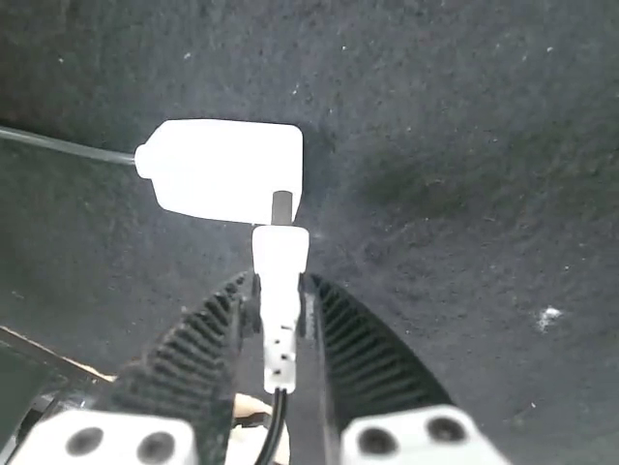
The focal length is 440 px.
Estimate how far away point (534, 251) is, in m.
0.166
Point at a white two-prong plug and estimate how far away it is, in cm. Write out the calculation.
Location: (281, 263)
Endpoints: (280, 226), (280, 388)
Span in pixels = 388 - 226 = 162 px
True span ≈ 4.8 cm
Distance from the camera = focal length * true span / span in pixels = 440 * 4.8 / 162 = 13.0 cm
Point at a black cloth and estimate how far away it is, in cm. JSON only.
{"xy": [464, 145], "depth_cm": 14.4}
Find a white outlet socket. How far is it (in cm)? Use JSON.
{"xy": [223, 170], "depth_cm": 13.0}
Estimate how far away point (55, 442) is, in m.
0.073
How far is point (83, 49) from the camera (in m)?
0.141
